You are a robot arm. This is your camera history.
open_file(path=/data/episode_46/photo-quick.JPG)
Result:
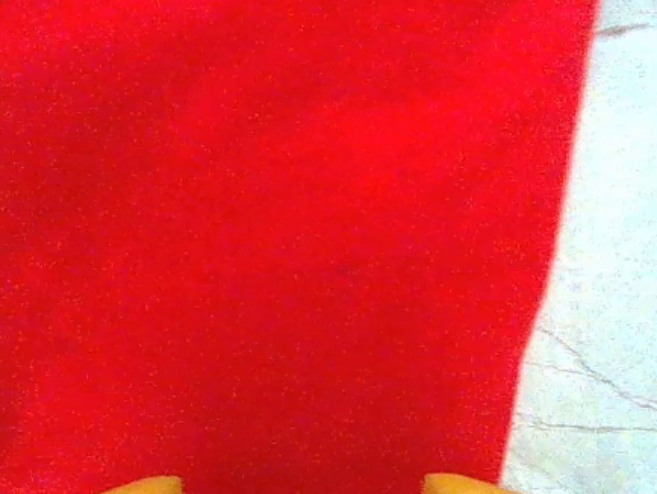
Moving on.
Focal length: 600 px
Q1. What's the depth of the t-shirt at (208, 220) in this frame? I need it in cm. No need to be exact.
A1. about 12 cm

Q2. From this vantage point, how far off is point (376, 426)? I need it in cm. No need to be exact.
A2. about 12 cm

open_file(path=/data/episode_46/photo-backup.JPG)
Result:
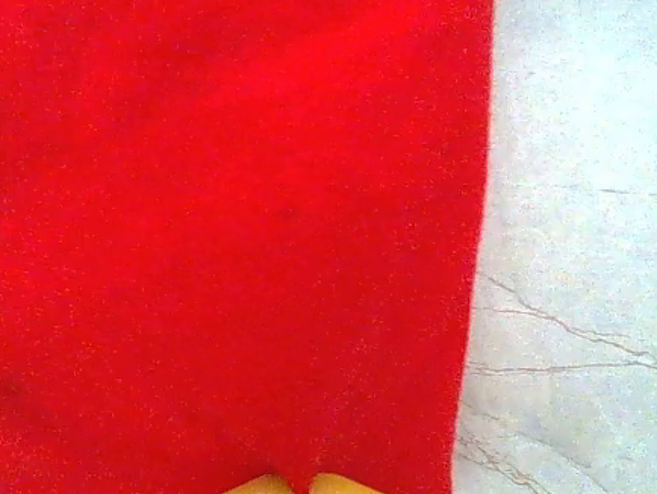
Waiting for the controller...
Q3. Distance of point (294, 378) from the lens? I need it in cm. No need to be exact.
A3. about 12 cm

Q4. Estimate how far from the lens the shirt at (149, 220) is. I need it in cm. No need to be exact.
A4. about 12 cm

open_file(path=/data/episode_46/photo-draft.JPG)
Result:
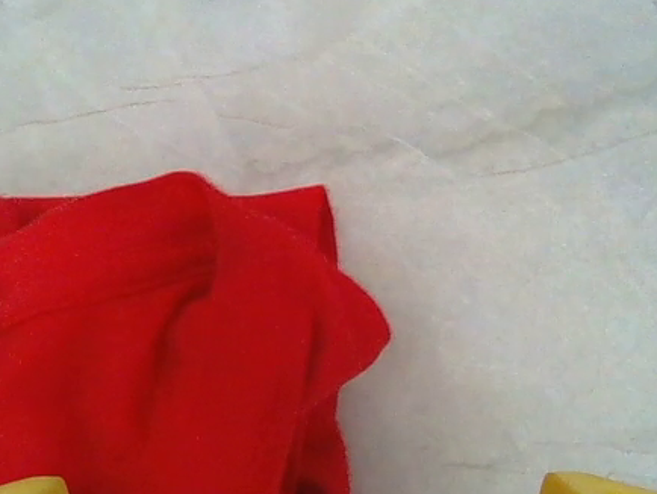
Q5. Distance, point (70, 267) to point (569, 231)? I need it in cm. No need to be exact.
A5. about 16 cm

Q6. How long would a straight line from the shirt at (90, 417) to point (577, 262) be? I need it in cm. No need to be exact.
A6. about 16 cm

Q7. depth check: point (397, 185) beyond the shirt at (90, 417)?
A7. yes

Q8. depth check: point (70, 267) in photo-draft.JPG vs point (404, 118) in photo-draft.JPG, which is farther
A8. point (404, 118) in photo-draft.JPG

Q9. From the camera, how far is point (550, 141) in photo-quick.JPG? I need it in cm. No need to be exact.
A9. about 12 cm

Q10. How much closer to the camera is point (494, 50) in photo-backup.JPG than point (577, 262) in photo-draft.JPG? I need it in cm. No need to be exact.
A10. 8 cm

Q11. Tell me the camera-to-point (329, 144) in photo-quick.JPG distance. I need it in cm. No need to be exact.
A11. about 12 cm

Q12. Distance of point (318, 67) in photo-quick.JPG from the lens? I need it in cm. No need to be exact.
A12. about 12 cm

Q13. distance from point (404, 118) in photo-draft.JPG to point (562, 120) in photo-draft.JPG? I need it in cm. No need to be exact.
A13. about 5 cm

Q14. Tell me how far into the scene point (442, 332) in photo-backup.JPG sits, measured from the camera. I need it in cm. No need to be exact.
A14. about 12 cm

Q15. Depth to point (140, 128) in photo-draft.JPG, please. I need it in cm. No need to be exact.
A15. about 22 cm

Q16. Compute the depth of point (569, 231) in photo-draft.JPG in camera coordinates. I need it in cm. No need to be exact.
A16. about 20 cm

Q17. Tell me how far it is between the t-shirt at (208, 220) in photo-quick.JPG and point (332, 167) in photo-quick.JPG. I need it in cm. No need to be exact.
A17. about 3 cm

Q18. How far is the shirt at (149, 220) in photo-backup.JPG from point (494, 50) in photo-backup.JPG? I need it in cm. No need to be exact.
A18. about 8 cm

